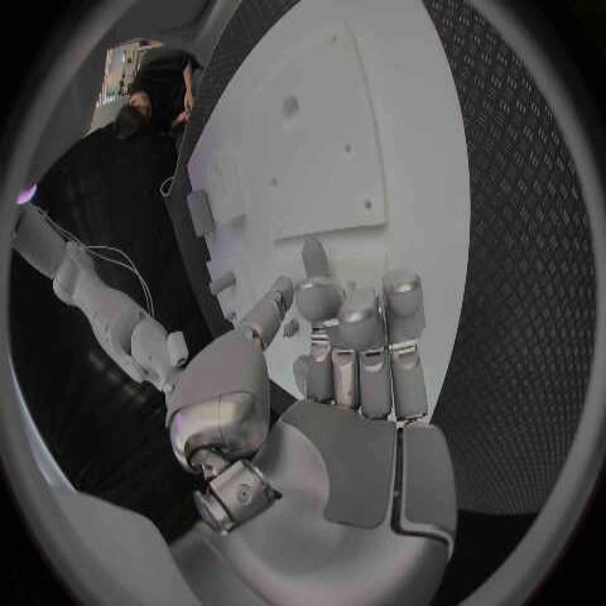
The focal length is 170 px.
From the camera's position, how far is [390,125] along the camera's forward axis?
7.1 cm

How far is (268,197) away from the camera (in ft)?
0.472

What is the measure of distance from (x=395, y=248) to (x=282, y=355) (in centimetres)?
20.5

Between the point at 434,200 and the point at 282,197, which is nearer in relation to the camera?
the point at 434,200

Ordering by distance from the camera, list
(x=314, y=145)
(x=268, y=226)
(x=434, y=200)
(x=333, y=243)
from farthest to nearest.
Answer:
(x=268, y=226) → (x=333, y=243) → (x=314, y=145) → (x=434, y=200)

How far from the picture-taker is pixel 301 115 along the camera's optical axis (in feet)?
0.307

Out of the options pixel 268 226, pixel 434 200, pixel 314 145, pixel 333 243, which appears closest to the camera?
pixel 434 200

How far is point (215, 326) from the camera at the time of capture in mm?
489

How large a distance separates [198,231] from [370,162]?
0.253 metres

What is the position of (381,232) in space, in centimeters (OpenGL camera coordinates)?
(5.1, 3.7, -10.2)

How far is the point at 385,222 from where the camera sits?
0.298 feet

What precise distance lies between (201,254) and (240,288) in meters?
0.202

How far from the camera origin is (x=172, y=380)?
0.278m

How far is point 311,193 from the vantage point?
11.5cm

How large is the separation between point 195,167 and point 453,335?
1.287 ft

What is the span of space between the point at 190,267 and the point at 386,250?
0.562 m

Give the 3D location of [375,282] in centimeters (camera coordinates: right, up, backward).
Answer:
(4.8, 1.1, -10.9)

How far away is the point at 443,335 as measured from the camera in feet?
0.314

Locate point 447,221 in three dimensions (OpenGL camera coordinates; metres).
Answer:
(0.082, 0.038, -0.073)

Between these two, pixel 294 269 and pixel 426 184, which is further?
pixel 294 269

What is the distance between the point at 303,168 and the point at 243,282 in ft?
0.509

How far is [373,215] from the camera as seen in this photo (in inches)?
3.67

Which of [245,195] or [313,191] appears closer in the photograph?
[313,191]
